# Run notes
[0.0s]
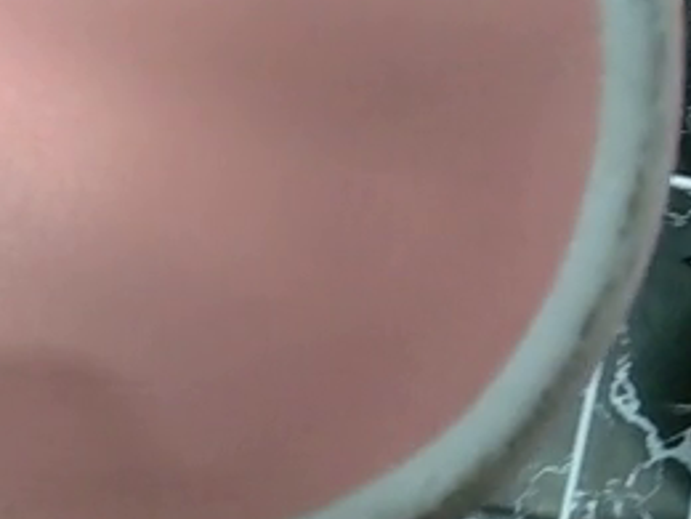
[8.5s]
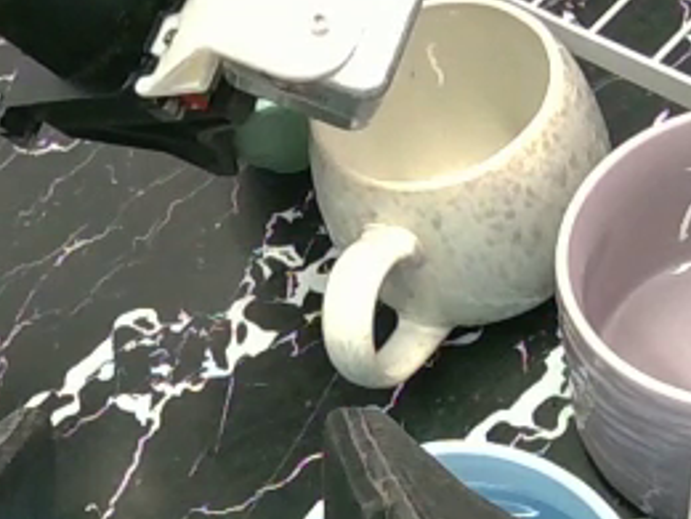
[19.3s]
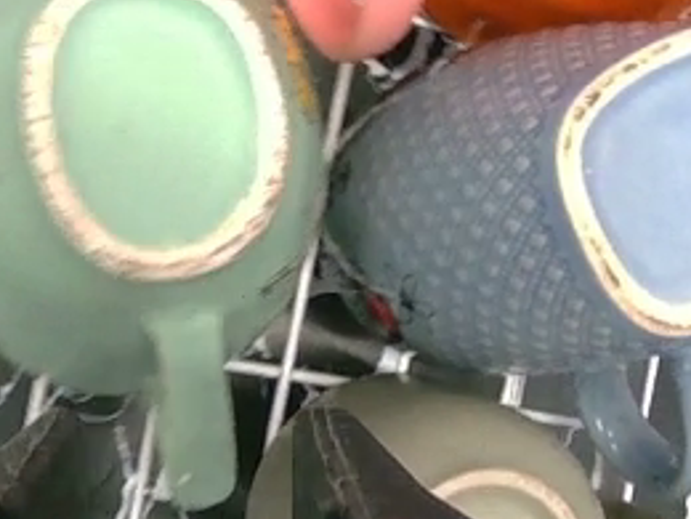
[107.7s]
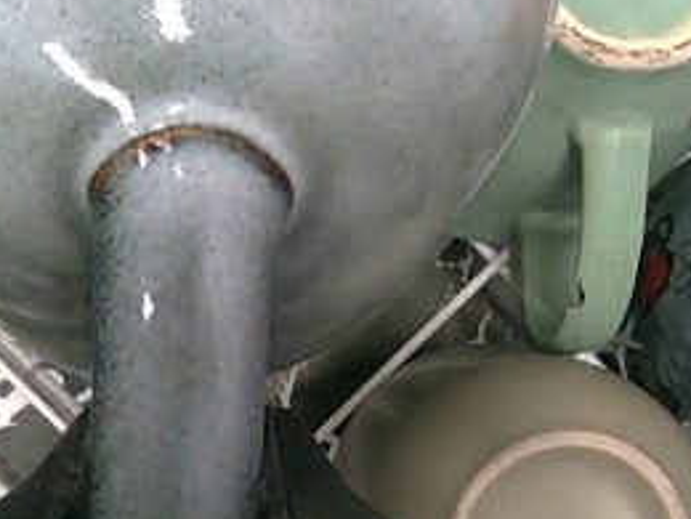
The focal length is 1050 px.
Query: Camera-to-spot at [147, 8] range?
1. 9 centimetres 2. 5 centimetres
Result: 1
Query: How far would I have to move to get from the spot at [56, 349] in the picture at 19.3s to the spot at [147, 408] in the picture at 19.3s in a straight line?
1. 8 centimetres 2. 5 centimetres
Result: 1
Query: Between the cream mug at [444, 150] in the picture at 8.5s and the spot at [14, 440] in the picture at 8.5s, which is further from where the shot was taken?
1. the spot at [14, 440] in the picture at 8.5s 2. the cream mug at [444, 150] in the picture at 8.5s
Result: 2
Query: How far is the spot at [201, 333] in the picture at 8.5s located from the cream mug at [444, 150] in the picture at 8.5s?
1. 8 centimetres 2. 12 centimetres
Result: 2
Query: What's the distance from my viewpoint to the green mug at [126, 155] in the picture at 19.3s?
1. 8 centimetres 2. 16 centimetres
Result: 2
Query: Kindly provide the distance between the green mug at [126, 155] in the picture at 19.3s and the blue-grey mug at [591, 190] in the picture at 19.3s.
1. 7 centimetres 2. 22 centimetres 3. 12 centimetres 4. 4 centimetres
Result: 1
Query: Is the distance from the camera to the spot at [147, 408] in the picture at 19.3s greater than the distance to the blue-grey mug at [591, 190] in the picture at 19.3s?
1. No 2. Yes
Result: 2
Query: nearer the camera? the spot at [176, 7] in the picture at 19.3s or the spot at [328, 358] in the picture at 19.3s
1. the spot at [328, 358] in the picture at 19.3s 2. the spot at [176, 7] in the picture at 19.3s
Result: 2
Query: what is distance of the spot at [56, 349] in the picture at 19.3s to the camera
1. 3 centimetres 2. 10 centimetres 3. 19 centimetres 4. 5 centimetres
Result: 3
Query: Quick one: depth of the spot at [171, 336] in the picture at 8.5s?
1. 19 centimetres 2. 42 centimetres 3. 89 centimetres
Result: 2
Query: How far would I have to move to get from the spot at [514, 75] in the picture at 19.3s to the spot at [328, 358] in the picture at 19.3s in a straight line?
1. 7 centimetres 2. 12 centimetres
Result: 2
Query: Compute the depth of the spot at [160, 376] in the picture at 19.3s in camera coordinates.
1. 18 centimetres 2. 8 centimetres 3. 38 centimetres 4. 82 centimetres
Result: 1
